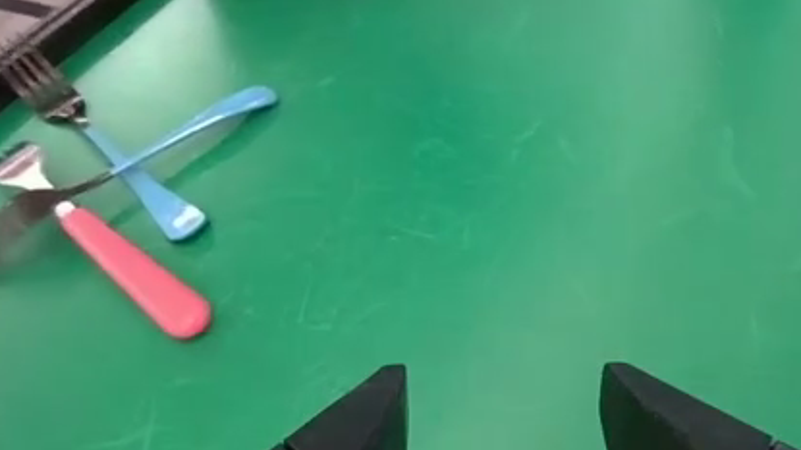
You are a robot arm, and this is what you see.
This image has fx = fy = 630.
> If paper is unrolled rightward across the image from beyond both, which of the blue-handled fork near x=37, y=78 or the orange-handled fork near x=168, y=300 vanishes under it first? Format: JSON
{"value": "the blue-handled fork"}
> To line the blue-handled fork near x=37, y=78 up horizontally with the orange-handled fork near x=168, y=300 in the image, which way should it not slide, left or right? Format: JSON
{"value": "left"}
